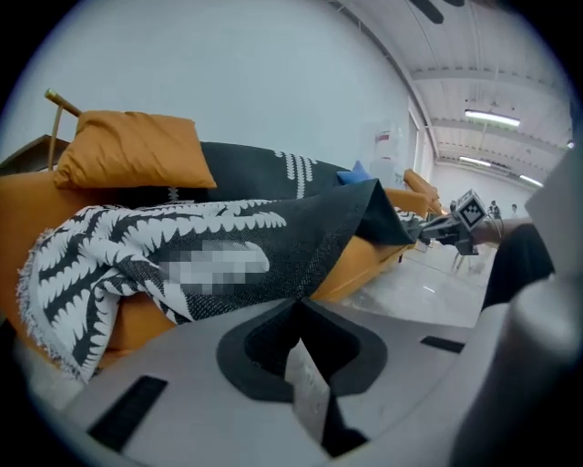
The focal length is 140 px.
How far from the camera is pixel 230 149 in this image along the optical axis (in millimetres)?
573

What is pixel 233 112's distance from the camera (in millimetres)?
554

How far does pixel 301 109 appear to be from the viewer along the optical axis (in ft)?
2.41

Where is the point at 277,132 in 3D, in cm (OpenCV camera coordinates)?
(-9.7, -58.8, 71.7)

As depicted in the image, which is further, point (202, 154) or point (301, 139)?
point (301, 139)

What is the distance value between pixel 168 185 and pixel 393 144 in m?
1.78

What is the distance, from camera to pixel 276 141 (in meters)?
0.73

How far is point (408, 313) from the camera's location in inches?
18.89

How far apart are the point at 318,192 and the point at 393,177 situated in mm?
903

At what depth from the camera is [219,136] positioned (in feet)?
1.86

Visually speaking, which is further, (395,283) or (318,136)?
(318,136)

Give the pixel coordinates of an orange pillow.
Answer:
[127, 150]

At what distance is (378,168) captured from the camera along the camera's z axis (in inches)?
48.40

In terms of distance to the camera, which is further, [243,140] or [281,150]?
[281,150]

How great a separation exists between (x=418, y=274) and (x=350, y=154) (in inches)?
44.25

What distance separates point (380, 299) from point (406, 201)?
67.7cm

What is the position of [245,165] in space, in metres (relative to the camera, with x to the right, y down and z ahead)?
(-0.236, -0.322, 0.619)

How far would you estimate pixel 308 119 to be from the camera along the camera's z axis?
0.79 meters
